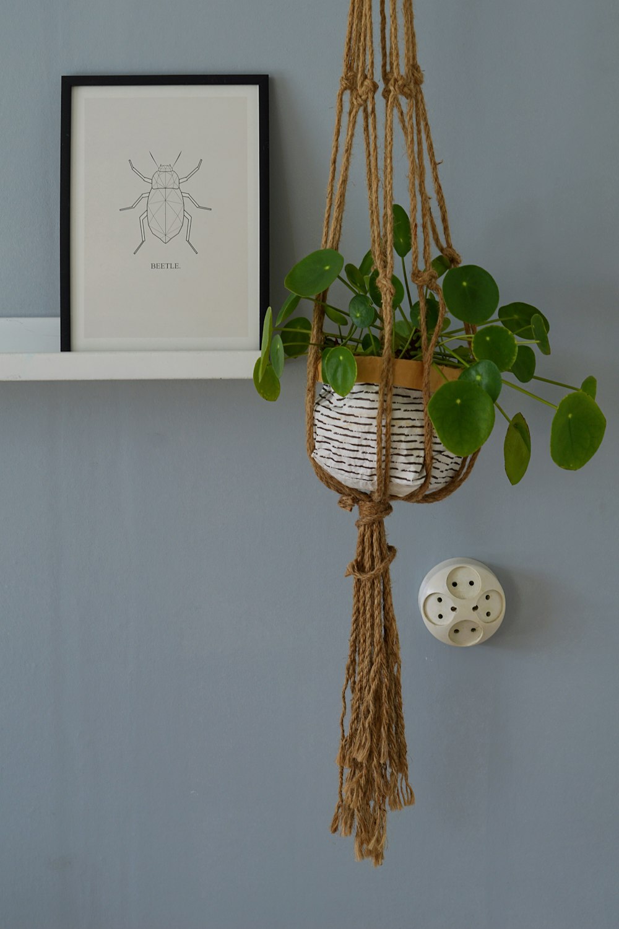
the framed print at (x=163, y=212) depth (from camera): 134.0 cm
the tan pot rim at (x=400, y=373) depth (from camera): 112.4 cm
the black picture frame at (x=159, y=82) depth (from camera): 133.5 cm
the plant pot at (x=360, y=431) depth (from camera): 112.9 cm
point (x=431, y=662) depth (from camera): 140.4 cm
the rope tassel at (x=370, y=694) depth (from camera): 119.5 cm
